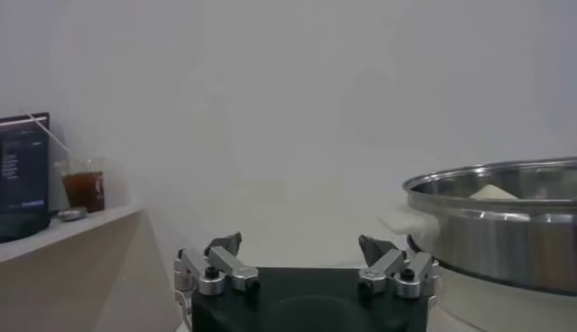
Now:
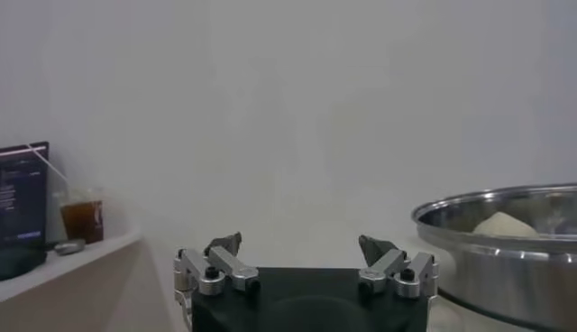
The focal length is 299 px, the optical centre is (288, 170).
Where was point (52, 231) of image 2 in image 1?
[55, 199]
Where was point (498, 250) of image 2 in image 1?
[483, 213]
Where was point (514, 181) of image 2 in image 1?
[510, 161]
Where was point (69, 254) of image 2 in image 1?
[72, 221]
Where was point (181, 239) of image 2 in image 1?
[181, 213]
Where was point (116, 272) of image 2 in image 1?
[117, 241]
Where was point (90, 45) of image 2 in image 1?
[89, 14]
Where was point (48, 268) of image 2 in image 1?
[50, 233]
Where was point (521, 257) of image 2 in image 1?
[504, 219]
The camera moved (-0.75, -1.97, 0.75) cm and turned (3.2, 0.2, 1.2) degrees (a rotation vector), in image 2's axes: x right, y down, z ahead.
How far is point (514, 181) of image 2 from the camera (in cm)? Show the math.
In image 1: (510, 161)
Lens distortion: small
With the camera's turn undone = (510, 161) rotated by (-3.2, -0.2, -1.2) degrees = (508, 173)
Parallax in y = 173 - 181 = -8 px, too small to triangulate
Depth by eye ≈ 63.8 cm
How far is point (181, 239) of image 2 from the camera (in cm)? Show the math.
In image 1: (181, 213)
Lens distortion: small
With the camera's turn undone = (181, 213) rotated by (-3.2, -0.2, -1.2) degrees = (180, 233)
Parallax in y = 233 - 239 = -6 px, too small to triangulate
Depth by eye ≈ 69.5 cm
